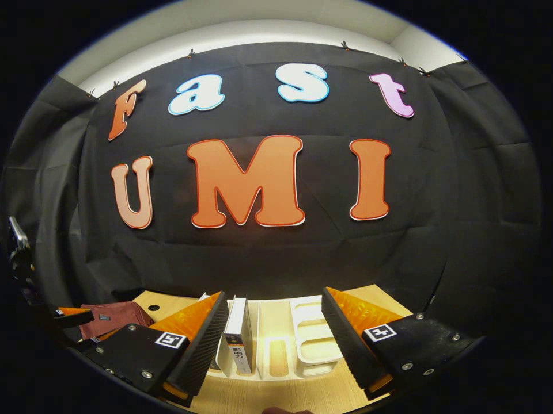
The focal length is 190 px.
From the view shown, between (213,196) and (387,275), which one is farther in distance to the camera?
(387,275)

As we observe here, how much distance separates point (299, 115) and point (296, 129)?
0.058 m

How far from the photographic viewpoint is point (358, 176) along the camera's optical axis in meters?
0.542

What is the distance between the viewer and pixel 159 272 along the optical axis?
2.009 ft

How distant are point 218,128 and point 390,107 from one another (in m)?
0.639

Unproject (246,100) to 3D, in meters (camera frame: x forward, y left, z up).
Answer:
(0.514, 0.093, 0.395)

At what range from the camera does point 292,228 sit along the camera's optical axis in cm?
56.6

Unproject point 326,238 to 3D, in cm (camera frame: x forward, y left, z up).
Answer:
(58.1, -16.3, -11.6)

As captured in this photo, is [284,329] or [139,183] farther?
[139,183]

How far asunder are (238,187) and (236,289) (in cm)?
43.8

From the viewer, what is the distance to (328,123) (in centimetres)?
52.3

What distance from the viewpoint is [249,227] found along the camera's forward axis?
56.4 cm

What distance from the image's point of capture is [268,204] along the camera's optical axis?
54.3 cm

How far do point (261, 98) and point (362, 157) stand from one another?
39.1cm

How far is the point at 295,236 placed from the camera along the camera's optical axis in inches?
22.61

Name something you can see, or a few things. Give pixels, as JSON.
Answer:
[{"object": "pale ceiling", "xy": [250, 8]}]

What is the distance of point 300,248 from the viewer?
588 millimetres
